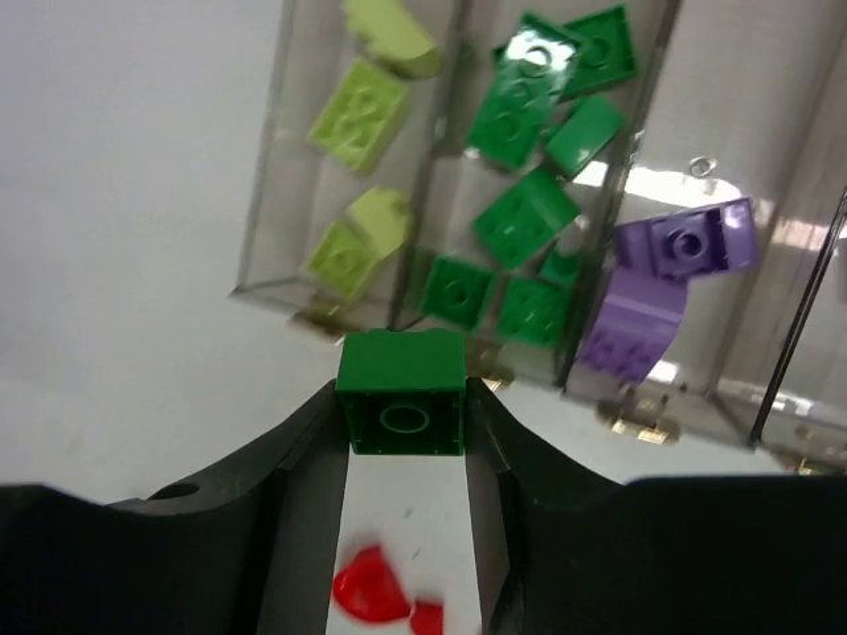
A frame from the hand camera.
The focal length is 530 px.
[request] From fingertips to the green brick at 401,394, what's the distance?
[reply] My estimate: 1.2 cm.
